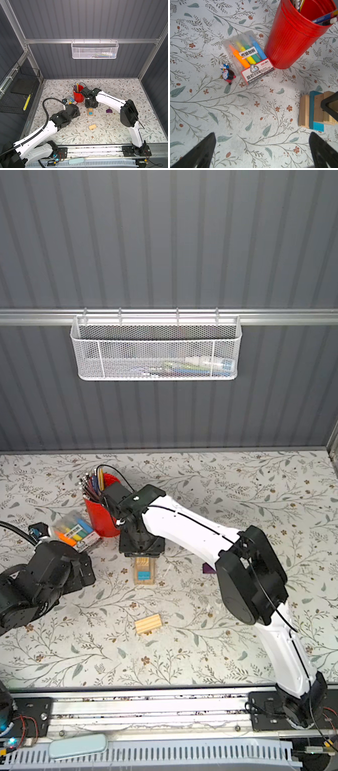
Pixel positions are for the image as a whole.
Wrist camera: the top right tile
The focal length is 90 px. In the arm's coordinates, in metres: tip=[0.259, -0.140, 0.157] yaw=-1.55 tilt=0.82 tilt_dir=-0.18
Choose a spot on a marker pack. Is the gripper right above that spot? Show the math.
Marker pack: pixel (251, 58)
Spot straight below the gripper: (248, 127)
Error right in the picture ≈ 0.000 m
Error up in the picture ≈ 0.168 m
Picture right, in the arm's axes = (cos(yaw), sin(yaw)) = (cos(-1.55), sin(-1.55)) = (0.021, -1.000)
Picture up, in the arm's axes = (-sin(yaw), cos(yaw)) = (1.000, 0.021)
Move = error right × picture right + error up × picture up = 0.000 × (0.021, -1.000) + 0.168 × (1.000, 0.021) = (0.168, 0.004) m
Goal = tip + move = (0.259, -0.140) + (0.168, 0.004) = (0.427, -0.136) m
Length of the move = √(0.168² + 0.004²) = 0.168 m
Lined up (within 0.02 m)? 0.168 ≥ 0.02, so no
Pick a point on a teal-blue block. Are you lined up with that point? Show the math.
Teal-blue block: pixel (311, 107)
Spot straight below the gripper: (248, 127)
Error right in the picture ≈ 0.155 m
Error up in the picture ≈ 0.043 m
Picture right, in the arm's axes = (cos(yaw), sin(yaw)) = (cos(-1.55), sin(-1.55)) = (0.021, -1.000)
Picture up, in the arm's axes = (-sin(yaw), cos(yaw)) = (1.000, 0.021)
Move = error right × picture right + error up × picture up = 0.155 × (0.021, -1.000) + 0.043 × (1.000, 0.021) = (0.046, -0.154) m
Goal = tip + move = (0.259, -0.140) + (0.046, -0.154) = (0.305, -0.294) m
Length of the move = √(0.046² + (-0.154)²) = 0.161 m
Lined up (within 0.02 m)? 0.161 ≥ 0.02, so no
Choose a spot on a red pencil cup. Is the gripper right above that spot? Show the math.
Red pencil cup: pixel (292, 36)
Spot straight below the gripper: (248, 127)
Error right in the picture ≈ 0.068 m
Error up in the picture ≈ 0.160 m
Picture right, in the arm's axes = (cos(yaw), sin(yaw)) = (cos(-1.55), sin(-1.55)) = (0.021, -1.000)
Picture up, in the arm's axes = (-sin(yaw), cos(yaw)) = (1.000, 0.021)
Move = error right × picture right + error up × picture up = 0.068 × (0.021, -1.000) + 0.160 × (1.000, 0.021) = (0.161, -0.065) m
Goal = tip + move = (0.259, -0.140) + (0.161, -0.065) = (0.420, -0.205) m
Length of the move = √(0.161² + (-0.065)²) = 0.174 m
Lined up (within 0.02 m)? 0.174 ≥ 0.02, so no
